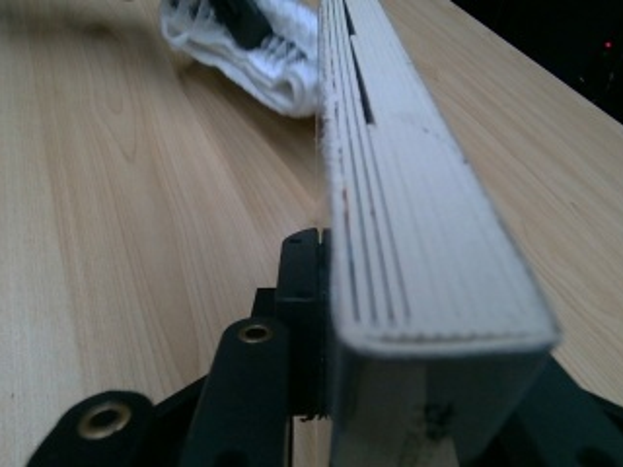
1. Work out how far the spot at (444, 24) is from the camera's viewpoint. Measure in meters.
0.519
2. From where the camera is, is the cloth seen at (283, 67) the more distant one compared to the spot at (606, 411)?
yes
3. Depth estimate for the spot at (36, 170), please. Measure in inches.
8.8
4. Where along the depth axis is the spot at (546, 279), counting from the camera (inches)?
10.0
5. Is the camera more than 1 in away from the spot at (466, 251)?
yes
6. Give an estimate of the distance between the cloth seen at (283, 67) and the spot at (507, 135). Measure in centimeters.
21.8
